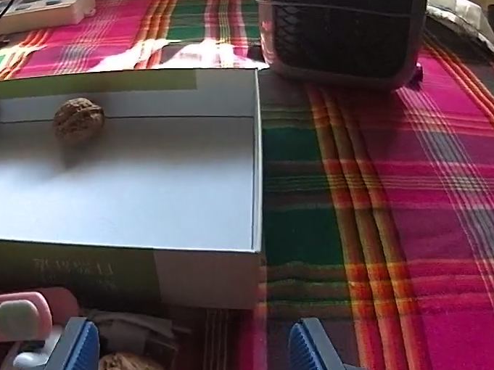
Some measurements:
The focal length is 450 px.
(1) Is the walnut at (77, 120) under 4.9 cm wide? Write 1 for yes and 0 for no.
Solution: 1
(2) The location of the shallow green-and-white box at (142, 215): how do I move the walnut at (77, 120) there, using the camera's left/right, up/down and forward/back? Report lengths in centimeters.
Solution: 4.2 cm right / 5.5 cm down / 3.1 cm back
